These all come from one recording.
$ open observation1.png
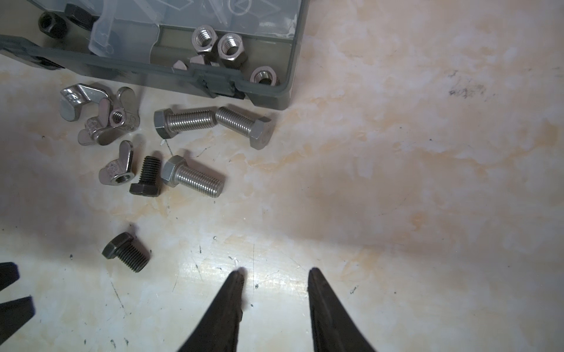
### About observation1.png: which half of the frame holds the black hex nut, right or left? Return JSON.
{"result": "left"}

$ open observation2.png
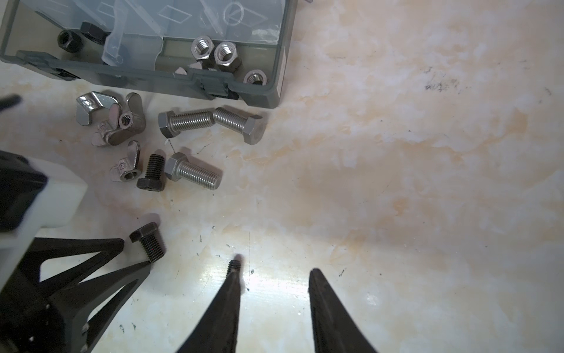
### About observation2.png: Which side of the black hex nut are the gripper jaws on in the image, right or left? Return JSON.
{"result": "right"}

